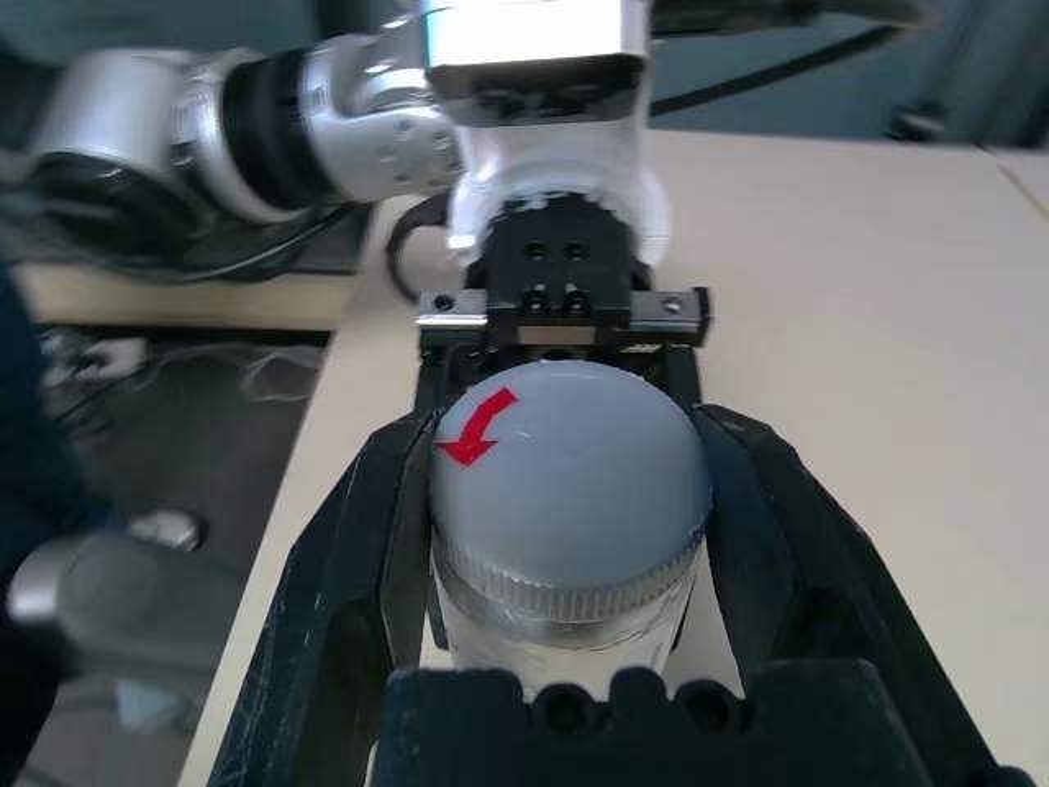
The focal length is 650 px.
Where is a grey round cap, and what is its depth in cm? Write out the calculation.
Pixel: (569, 491)
Endpoints: (431, 490), (710, 490)
Size in the image = 710 - 431 = 279 px
Real size: about 4.9 cm
Distance = focal length * real size / size in the image = 650 * 4.9 / 279 = 11.4 cm
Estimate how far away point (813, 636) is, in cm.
8.2
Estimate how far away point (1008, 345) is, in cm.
42.6
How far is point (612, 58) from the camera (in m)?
0.136
